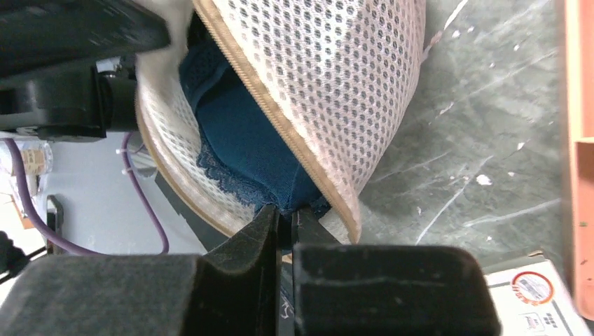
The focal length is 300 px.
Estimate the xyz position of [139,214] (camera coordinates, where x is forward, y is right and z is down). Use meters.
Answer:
(0.430, -0.232, 0.068)

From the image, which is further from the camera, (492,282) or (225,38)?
(492,282)

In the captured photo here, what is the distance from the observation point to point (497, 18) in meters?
0.182

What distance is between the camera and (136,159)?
1.383ft

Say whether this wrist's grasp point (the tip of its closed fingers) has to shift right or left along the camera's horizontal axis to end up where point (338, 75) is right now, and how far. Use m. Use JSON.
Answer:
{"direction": "right", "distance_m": 0.020}

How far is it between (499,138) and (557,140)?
29mm

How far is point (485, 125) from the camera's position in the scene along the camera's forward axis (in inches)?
7.52

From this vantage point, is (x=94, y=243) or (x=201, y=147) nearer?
(x=201, y=147)

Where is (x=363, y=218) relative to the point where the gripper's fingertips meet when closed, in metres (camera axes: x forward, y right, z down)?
(0.094, 0.055, 0.022)

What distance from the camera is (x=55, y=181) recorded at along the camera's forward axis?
0.616 metres

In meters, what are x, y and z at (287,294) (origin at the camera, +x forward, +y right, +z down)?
(0.049, -0.002, 0.020)

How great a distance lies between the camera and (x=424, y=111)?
0.211 metres

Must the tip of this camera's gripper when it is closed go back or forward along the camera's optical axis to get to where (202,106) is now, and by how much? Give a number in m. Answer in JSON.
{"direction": "forward", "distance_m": 0.021}

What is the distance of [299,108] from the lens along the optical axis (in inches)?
4.23

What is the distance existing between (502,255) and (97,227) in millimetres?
581

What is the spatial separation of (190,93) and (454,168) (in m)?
0.173

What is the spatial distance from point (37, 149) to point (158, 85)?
0.625 m

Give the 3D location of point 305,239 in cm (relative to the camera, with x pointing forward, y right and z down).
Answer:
(8.9, 0.1, 2.1)

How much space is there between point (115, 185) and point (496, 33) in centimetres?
50.9

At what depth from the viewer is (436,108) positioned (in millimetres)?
206

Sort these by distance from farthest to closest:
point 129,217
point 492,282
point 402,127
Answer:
point 129,217 → point 402,127 → point 492,282

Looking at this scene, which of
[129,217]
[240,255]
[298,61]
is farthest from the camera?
[129,217]

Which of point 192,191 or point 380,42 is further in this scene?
point 192,191

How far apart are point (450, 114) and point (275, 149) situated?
0.408 ft

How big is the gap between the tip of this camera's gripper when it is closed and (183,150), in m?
0.068

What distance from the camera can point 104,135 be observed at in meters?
0.318

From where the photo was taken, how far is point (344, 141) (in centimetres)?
12.6
